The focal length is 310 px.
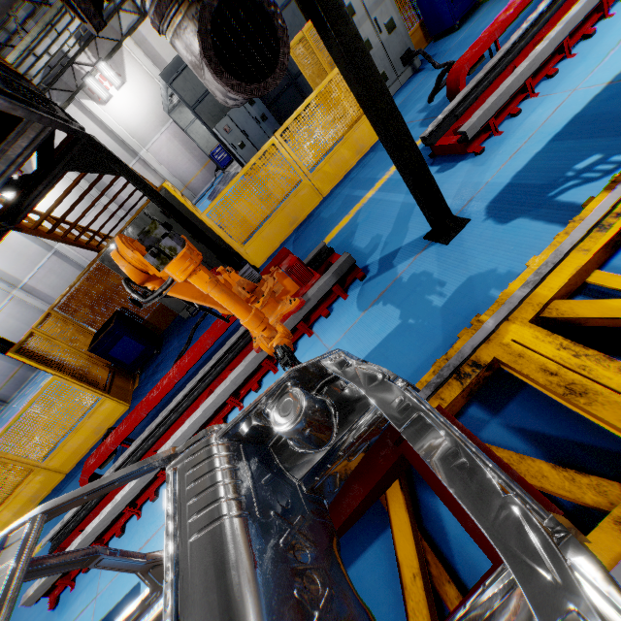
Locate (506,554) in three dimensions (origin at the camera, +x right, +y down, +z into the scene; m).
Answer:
(0.61, 0.76, 0.97)

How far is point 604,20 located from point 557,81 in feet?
3.56

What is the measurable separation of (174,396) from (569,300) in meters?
5.59

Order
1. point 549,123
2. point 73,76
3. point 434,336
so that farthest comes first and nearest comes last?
point 73,76, point 549,123, point 434,336

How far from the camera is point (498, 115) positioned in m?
3.92

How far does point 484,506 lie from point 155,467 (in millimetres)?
1658

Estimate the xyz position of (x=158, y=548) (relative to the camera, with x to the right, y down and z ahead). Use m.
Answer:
(-1.69, 2.65, 3.45)

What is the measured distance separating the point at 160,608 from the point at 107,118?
23.5 metres

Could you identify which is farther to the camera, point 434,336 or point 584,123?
point 584,123

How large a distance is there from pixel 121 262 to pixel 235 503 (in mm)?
1820

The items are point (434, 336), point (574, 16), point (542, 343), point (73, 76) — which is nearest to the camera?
point (542, 343)

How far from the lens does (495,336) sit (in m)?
2.18

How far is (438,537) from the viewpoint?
6.26ft

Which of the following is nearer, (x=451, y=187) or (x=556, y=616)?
(x=556, y=616)

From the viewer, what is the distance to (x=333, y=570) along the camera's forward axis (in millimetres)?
1487

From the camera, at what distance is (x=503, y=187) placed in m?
3.30

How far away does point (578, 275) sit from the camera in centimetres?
212

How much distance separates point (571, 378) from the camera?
5.76 feet

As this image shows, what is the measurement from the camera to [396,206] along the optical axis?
445 cm

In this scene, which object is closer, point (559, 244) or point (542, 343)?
point (542, 343)

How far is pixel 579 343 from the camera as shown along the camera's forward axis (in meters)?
2.03

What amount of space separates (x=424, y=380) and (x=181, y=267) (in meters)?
1.95

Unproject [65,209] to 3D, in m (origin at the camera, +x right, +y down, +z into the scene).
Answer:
(-15.24, -6.31, 19.31)
